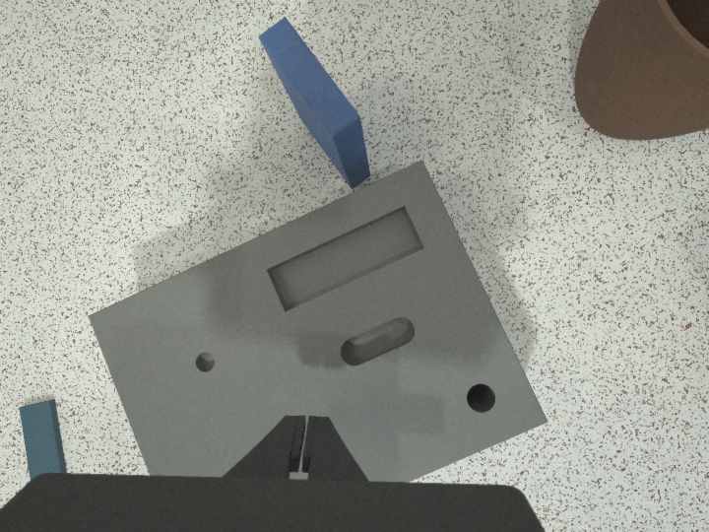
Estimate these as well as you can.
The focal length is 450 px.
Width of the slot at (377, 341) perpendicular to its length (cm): 1.0 cm
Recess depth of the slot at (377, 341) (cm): 0.9 cm
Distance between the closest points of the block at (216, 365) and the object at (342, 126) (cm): 1.0 cm
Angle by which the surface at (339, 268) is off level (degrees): 0 degrees
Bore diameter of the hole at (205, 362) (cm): 0.8 cm
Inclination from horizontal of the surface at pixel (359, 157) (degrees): 90 degrees
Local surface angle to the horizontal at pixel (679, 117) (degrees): 86 degrees
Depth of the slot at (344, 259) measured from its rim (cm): 0.8 cm
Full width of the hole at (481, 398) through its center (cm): 1.0 cm
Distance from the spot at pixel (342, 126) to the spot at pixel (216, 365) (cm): 10.2 cm
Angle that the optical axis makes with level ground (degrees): 84 degrees
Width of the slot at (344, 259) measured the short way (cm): 1.8 cm
